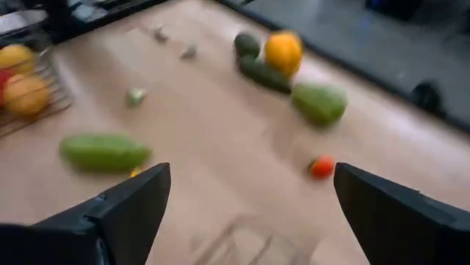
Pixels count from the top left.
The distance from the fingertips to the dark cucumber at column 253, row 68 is 40.7cm.
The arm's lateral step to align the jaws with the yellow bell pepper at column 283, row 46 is 8.5cm right.
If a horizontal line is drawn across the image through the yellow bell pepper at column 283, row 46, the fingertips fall below it.
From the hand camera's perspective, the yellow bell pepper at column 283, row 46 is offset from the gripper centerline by 4.8cm up.
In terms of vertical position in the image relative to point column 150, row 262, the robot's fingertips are further up.
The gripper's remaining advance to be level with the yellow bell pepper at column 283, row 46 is 40.5cm.
